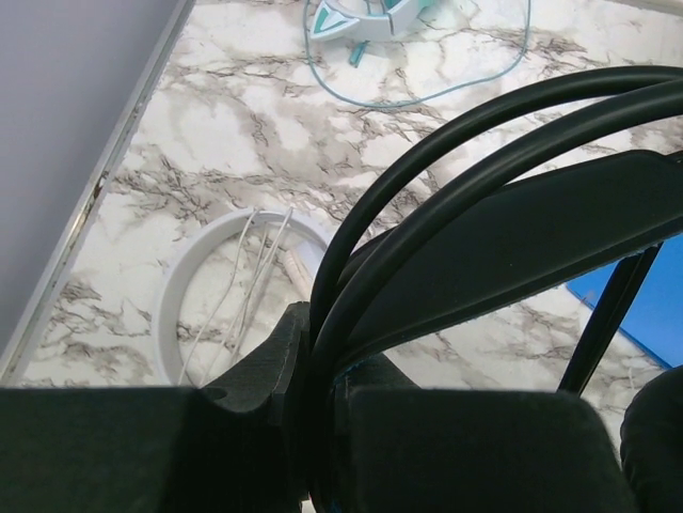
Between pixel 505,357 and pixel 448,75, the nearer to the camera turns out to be pixel 505,357.
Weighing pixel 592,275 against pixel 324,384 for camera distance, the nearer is pixel 324,384.
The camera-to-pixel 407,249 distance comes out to 0.081 m.
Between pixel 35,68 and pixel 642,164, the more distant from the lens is pixel 35,68.
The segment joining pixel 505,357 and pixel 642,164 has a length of 0.316 m.
